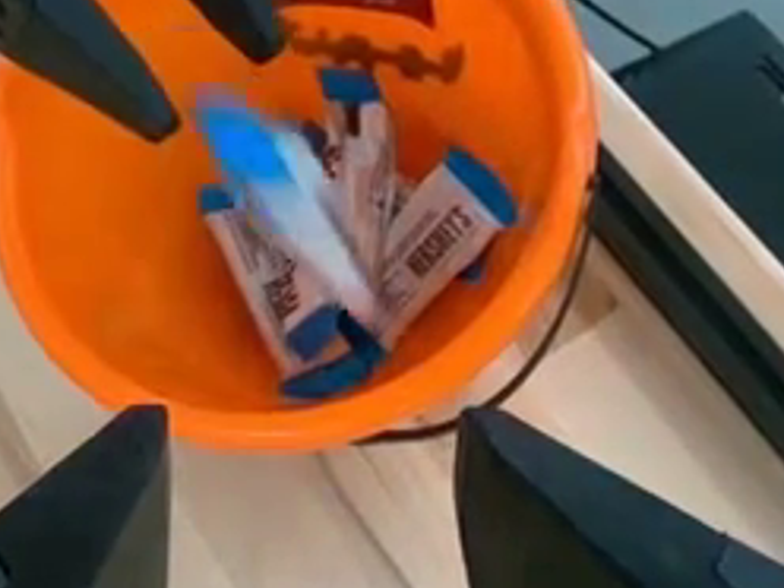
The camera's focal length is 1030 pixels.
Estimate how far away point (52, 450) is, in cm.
42.1
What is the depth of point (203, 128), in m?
0.360
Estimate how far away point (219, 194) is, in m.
0.395
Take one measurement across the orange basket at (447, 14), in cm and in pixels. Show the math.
Physical size ≈ 16.5 cm
Edge pixels: (14, 299), (574, 26)
Size in pixels = sqrt((574 - 14)^2 + (299 - 26)^2) = 623 px
